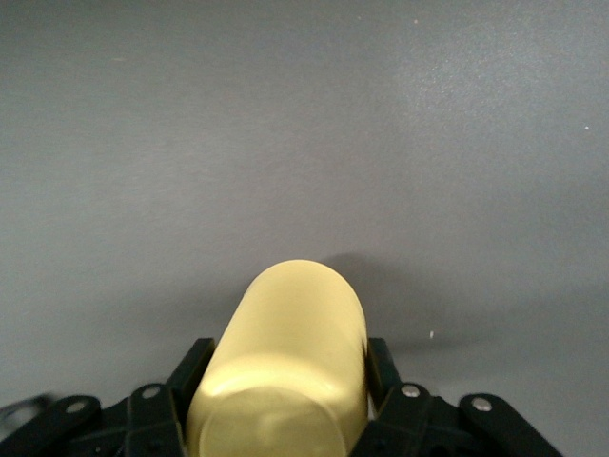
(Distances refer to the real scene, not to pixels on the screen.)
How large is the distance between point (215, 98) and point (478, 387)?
0.23m

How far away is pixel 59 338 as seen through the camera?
0.25m

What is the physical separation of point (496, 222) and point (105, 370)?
0.27 m

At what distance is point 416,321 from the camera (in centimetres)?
22.0

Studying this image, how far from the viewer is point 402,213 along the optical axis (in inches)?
8.42

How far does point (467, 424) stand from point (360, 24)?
19.9cm

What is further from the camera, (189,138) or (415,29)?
(189,138)

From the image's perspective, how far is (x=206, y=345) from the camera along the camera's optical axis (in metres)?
0.15

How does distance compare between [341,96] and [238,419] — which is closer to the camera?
[238,419]

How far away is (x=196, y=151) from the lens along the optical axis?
8.77 inches

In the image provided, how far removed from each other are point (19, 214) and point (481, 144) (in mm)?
291

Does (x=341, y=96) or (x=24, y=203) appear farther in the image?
(x=24, y=203)

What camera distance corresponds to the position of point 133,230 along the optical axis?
0.23 m

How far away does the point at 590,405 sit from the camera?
216 mm

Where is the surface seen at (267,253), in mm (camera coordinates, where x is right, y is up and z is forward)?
(-24, -14, 225)

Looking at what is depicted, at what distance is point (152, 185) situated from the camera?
228 mm

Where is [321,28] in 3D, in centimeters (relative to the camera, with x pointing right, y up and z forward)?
(0.8, 11.4, 20.7)

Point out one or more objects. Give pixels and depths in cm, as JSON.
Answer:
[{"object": "cup", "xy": [290, 353], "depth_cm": 11.4}]
